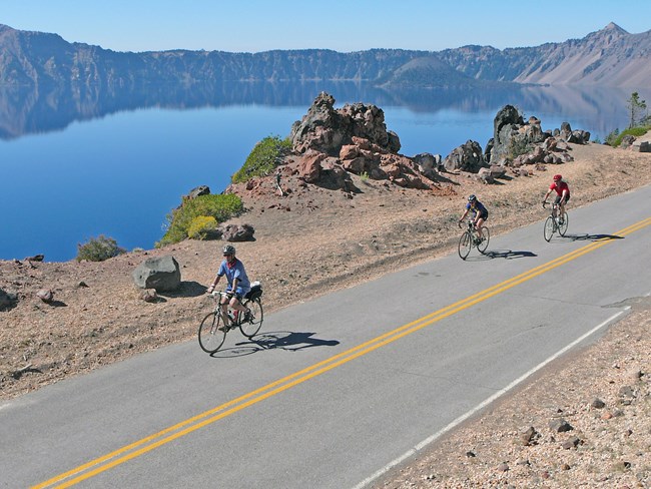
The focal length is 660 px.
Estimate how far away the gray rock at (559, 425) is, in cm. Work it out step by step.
Opposite edges: (550, 428), (572, 426)
True span ≈ 33.2 cm
Span in the image = √((572 - 550)² + (428 - 426)²) = 22 px
Distance from the camera = focal length × true span / span in the image = 660 × 33.2 / 22 = 996.0 cm
